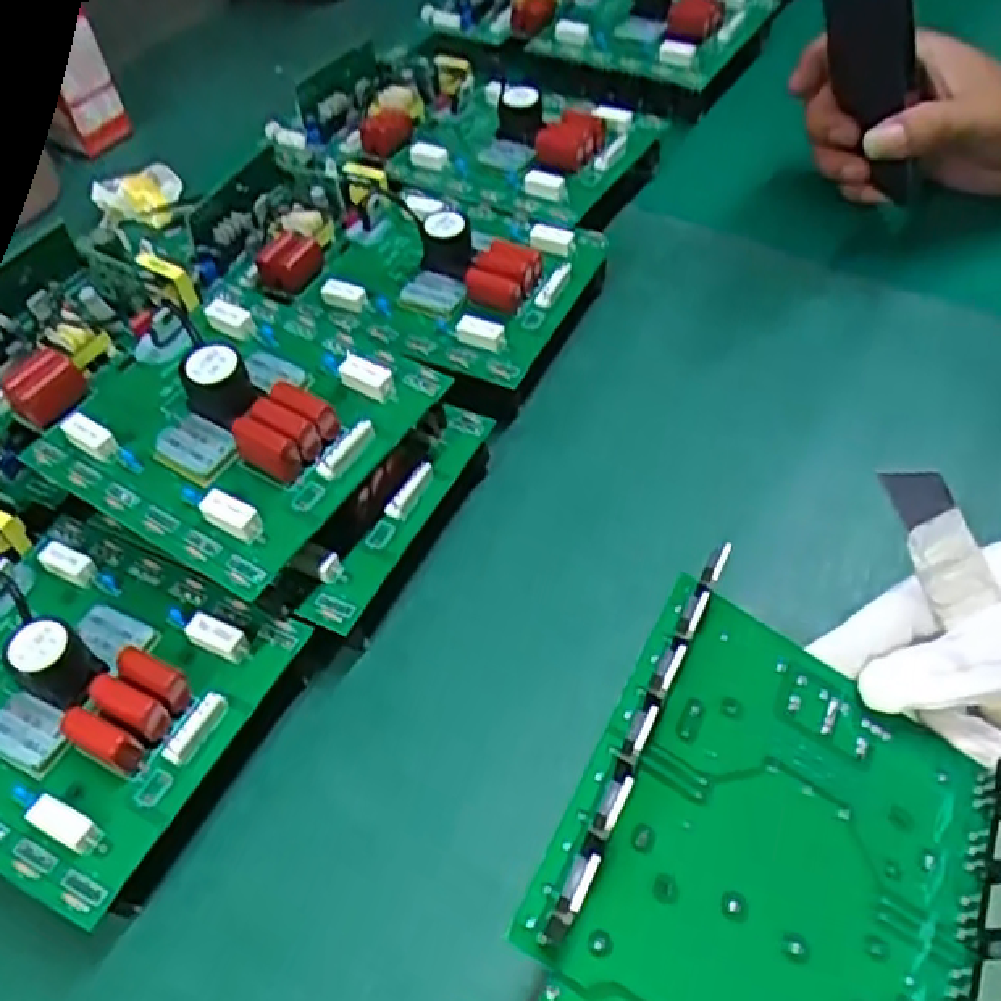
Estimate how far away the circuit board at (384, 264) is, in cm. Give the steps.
Opposite edges: (190, 216), (573, 330)
Actual size: about 21.3 cm
Apparent size = sqrt((573 - 190)^2 + (330 - 216)^2) = 400 px
Focal length: about 970 px
Depth = focal length * actual size / apparent size = 970 * 21.3 / 400 = 51.7 cm
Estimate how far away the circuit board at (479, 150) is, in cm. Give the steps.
Opposite edges: (300, 83), (642, 185)
Actual size: about 21.4 cm
Apparent size = sqrt((642 - 300)^2 + (185 - 83)^2) = 357 px
Depth = focal length * actual size / apparent size = 970 * 21.4 / 357 = 58.1 cm
